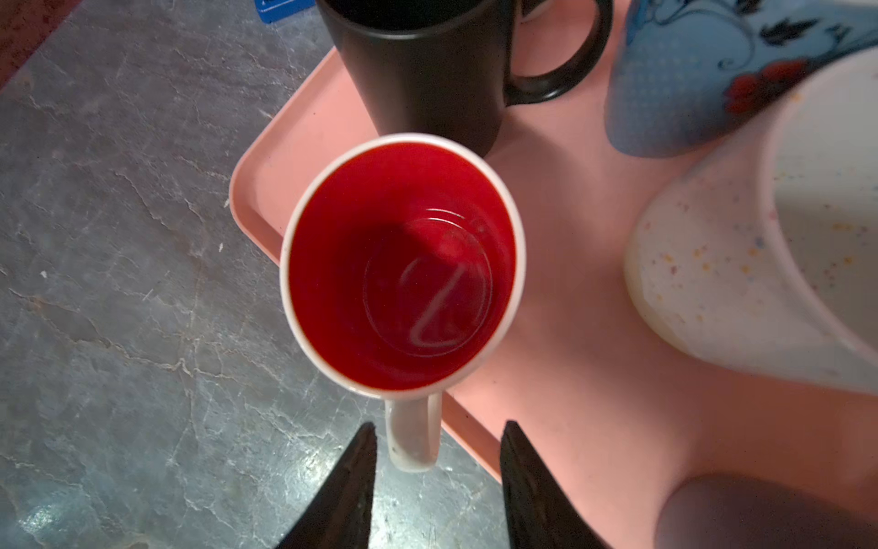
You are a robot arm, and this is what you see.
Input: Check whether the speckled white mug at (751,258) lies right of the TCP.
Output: Yes.
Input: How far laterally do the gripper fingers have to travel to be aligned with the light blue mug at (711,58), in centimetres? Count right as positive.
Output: +9.6
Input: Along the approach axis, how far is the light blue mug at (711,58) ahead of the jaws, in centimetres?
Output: 6.0
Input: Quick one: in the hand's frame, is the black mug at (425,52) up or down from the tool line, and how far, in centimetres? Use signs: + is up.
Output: +10.1
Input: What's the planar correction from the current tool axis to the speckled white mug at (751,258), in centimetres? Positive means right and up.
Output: (+8.9, +5.1)
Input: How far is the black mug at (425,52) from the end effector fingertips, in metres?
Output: 0.119
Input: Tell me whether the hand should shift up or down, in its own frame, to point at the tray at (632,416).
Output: down
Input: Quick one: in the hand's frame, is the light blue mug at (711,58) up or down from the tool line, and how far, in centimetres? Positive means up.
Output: +9.9
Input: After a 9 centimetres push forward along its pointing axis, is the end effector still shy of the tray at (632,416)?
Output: No.
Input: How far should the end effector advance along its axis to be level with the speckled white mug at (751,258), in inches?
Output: 0.6
